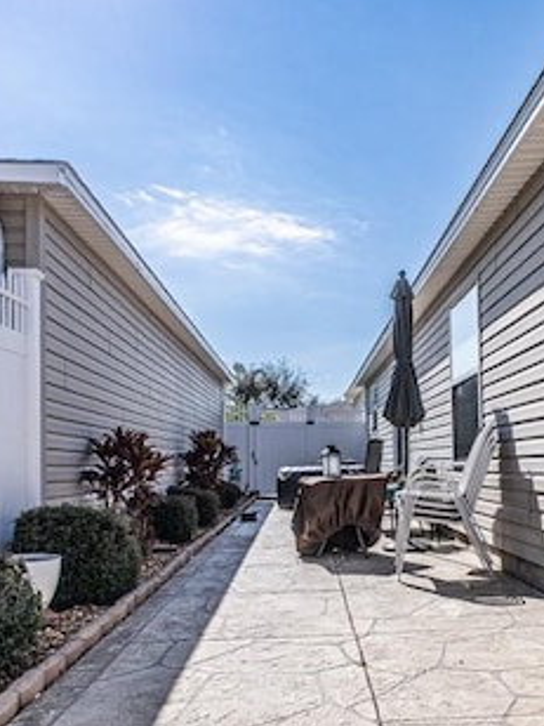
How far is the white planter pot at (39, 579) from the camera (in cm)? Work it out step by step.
Edge pixels: (16, 553), (48, 609)
Real span ≈ 33.8 cm
Apparent span = √((48 − 16)² + (609 − 553)²) = 64 px
Focal length ≈ 740 px
Depth = focal length × real span / apparent span = 740 × 33.8 / 64 = 390.8 cm
